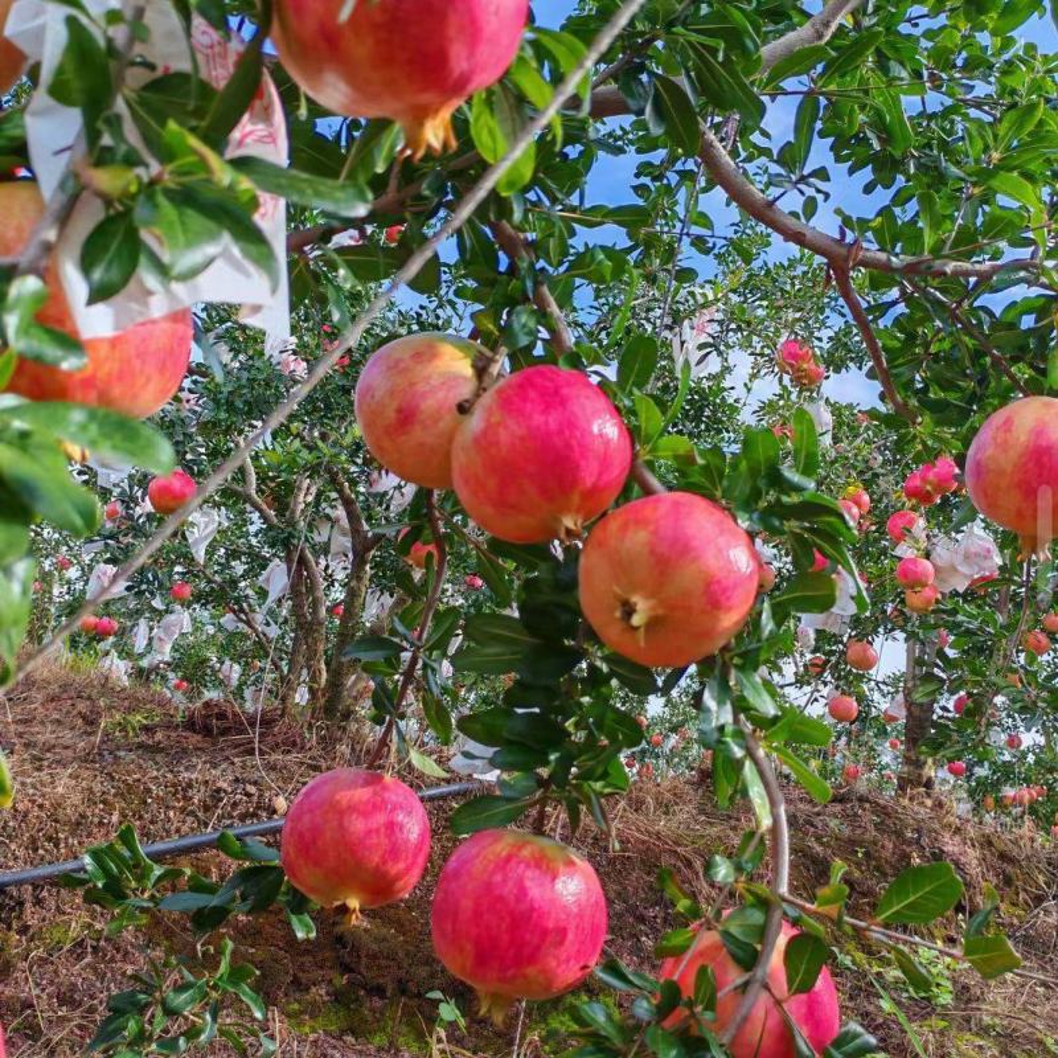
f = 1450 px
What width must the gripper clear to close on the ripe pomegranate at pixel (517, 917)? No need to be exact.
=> 95 millimeters
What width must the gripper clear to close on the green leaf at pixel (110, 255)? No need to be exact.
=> 22 millimeters
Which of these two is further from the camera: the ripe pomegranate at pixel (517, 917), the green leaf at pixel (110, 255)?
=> the ripe pomegranate
